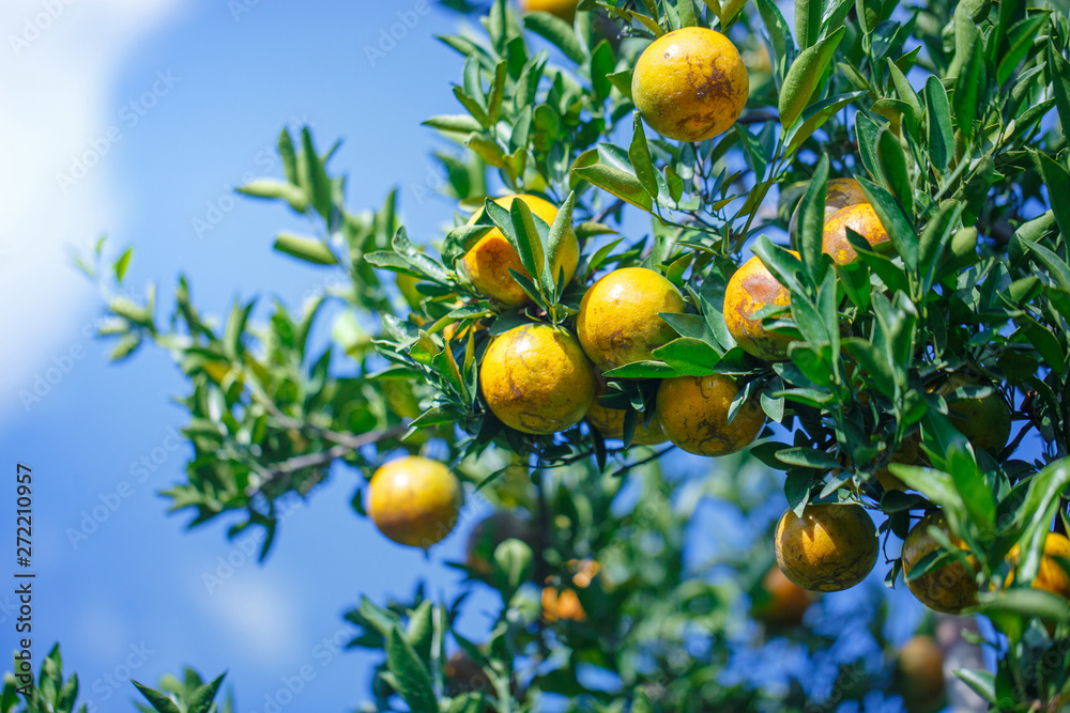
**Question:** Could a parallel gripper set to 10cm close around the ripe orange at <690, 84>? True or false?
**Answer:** true

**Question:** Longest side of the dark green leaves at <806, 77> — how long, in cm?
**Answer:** 6.3cm

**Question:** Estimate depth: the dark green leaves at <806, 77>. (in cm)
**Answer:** 54.9cm

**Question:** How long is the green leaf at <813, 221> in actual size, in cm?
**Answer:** 6.6cm

